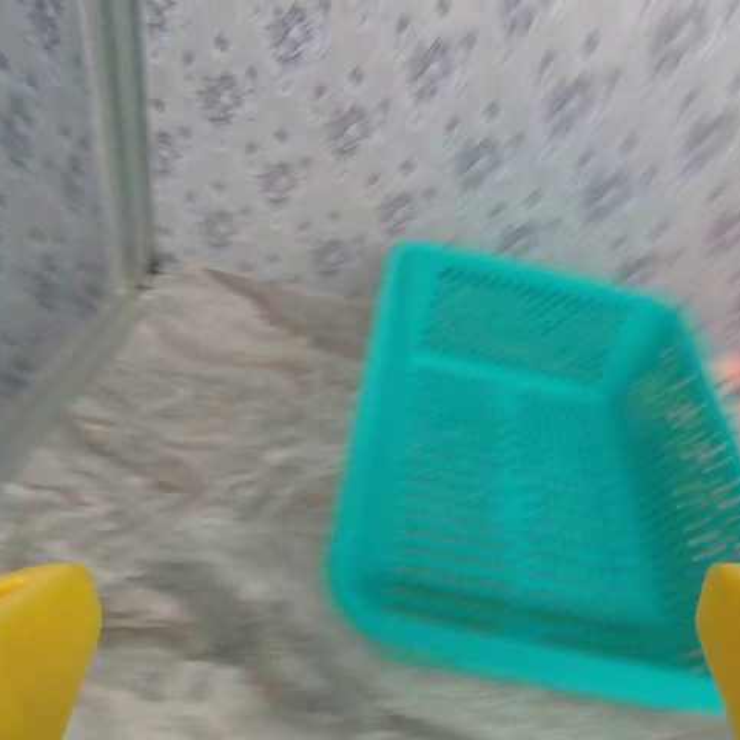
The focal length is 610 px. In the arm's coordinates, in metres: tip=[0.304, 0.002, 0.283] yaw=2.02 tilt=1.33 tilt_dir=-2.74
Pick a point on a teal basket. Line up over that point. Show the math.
Teal basket: at (551, 484)
Where the gripper would land: below the image
Error right in the image ≈ 0.174 m
Error up in the image ≈ 0.264 m
Image right, in the arm's axes = (cos(yaw), sin(yaw)) = (cos(2.02), sin(2.02)) = (-0.434, 0.901)
Image up, in the arm's axes = (-sin(yaw), cos(yaw)) = (-0.901, -0.434)
Move = error right × image right + error up × image up = 0.174 × (-0.434, 0.901) + 0.264 × (-0.901, -0.434) = (-0.313, 0.042) m
Target = tip + move = (0.304, 0.002) + (-0.313, 0.042) = (-0.009, 0.044) m
Distance to move = √((-0.313)² + 0.042²) = 0.316 m
Already lined up (within 0.02 m)? 0.316 ≥ 0.02, so no
